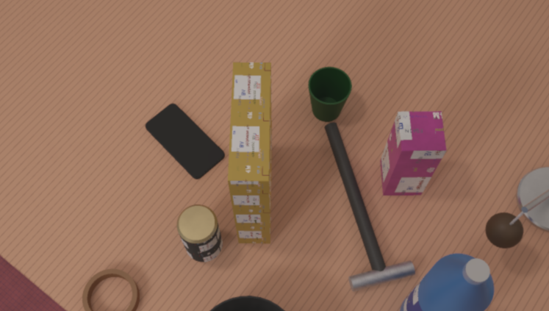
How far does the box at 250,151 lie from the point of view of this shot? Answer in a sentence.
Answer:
From the look of it, the box at 250,151 is 0.911 m from the camera.
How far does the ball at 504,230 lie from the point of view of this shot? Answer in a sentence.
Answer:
From the look of it, the ball at 504,230 is 1.013 m from the camera.
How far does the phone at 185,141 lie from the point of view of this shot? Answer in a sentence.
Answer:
From the look of it, the phone at 185,141 is 1.236 m from the camera.
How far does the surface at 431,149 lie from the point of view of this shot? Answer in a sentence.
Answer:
From the look of it, the surface at 431,149 is 1.021 m from the camera.
